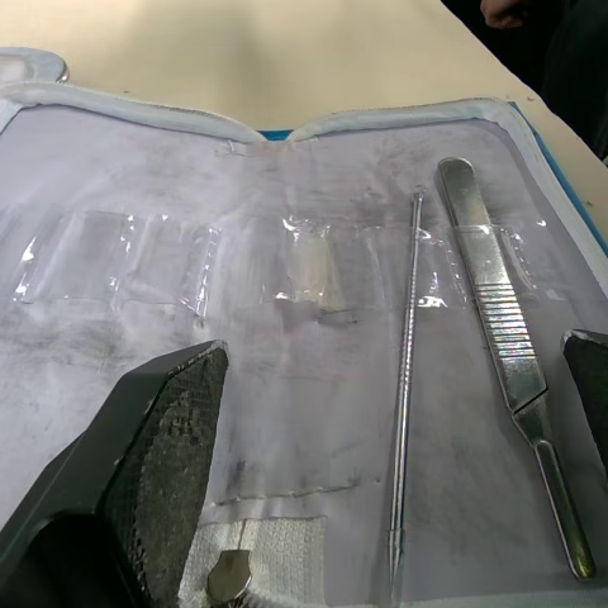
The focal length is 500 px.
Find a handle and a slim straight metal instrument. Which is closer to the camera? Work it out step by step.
Handle: at (580, 560), depth: about 7.3 cm
Slim straight metal instrument: at (518, 367), depth: about 9.8 cm
Comparison: 7.3 < 9.8
Closer to the camera: handle
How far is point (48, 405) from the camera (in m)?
0.093
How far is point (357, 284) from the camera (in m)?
0.115
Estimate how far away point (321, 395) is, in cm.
9.5
